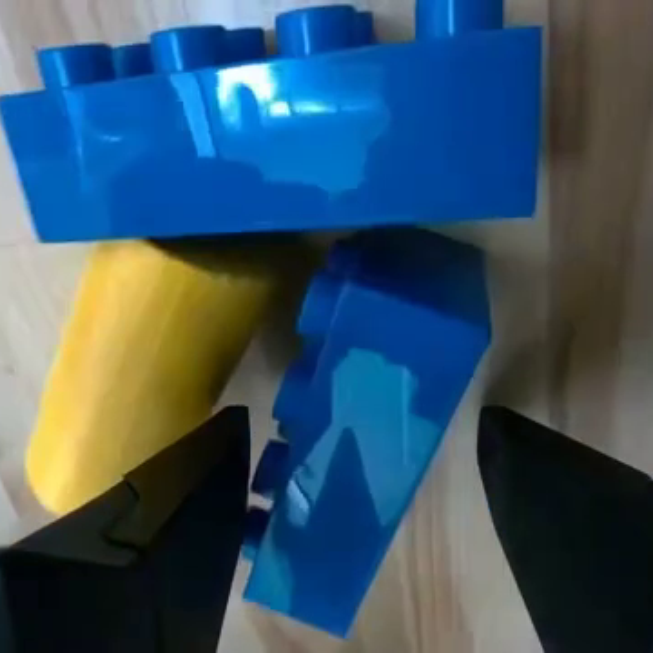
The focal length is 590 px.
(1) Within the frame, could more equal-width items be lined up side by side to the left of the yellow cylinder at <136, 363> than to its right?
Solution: No.
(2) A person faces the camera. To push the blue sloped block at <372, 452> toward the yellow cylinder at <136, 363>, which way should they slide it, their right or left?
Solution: Right.
